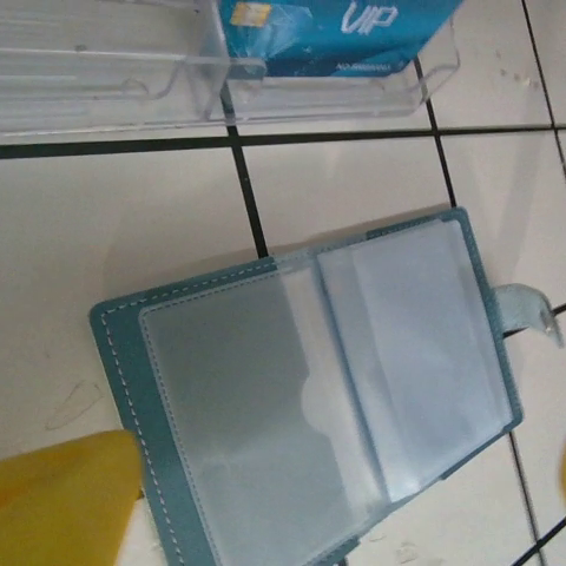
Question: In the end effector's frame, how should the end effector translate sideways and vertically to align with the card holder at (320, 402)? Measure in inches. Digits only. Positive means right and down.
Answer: [-0.4, 1.3]

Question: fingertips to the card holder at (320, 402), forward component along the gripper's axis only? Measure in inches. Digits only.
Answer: 2.1

